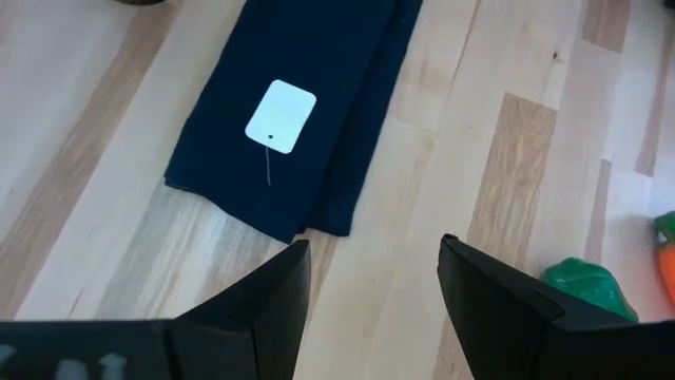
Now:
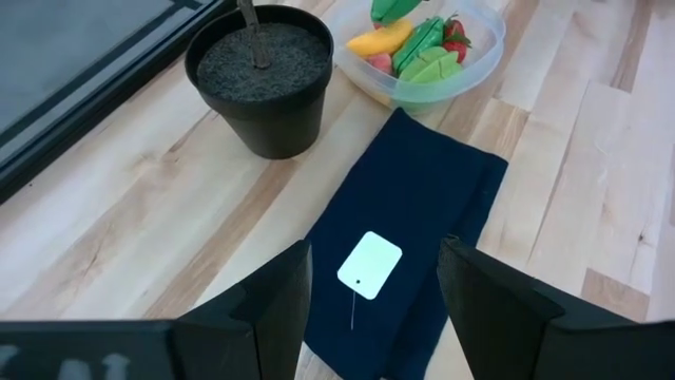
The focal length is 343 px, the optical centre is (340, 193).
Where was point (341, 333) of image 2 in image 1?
[258, 190]
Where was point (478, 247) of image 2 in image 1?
[398, 83]
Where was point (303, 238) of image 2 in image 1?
[198, 95]
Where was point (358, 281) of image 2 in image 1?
[270, 136]
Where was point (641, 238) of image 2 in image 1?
[555, 55]
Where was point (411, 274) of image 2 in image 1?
[329, 120]
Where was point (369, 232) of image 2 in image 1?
[276, 81]
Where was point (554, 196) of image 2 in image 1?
[475, 20]
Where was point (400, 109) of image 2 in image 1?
out of view
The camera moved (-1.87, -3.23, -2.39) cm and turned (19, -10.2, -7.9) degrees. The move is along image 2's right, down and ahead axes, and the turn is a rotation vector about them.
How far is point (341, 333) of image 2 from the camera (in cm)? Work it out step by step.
Match in image 1: (258, 190)
Lens distortion: small
With the camera's turn undone = (258, 190) rotated by (-19, 10.2, 7.9) degrees = (312, 299)
Disparity in y = 299 - 333 = -34 px
Pixels from centre = 299 - 193 = 106 px
Depth = (focal length * move down - pixels from centre * move ahead) / disparity = (343 * (-3.23) - 106 * (-2.39)) / (-34) = (-1107.89 - (-253.34)) / (-34) = -854.55 / (-34) = 25.1 cm
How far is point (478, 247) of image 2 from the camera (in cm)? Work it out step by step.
Match in image 1: (398, 83)
Lens distortion: small
With the camera's turn undone = (398, 83) rotated by (-19, 10.2, 7.9) degrees = (467, 211)
Disparity in y = 211 - 247 = -36 px
Pixels from centre = 211 - 193 = 18 px
Depth = (focal length * move down - pixels from centre * move ahead) / disparity = (343 * (-3.23) - 18 * (-2.39)) / (-36) = (-1107.89 - (-43.02)) / (-36) = -1064.87 / (-36) = 29.6 cm
